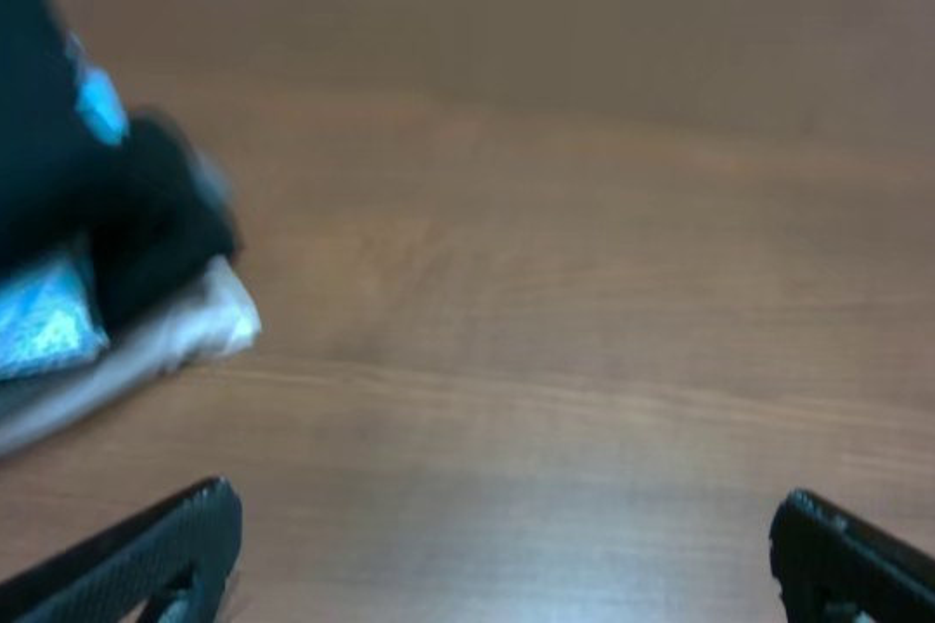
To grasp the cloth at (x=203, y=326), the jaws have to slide left.
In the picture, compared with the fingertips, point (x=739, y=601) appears lower.
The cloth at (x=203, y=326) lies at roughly 0.341 m from the camera.
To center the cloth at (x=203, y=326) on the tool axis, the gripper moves 0.187 m left and 0.085 m down.
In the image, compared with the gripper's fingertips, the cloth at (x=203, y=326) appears higher.
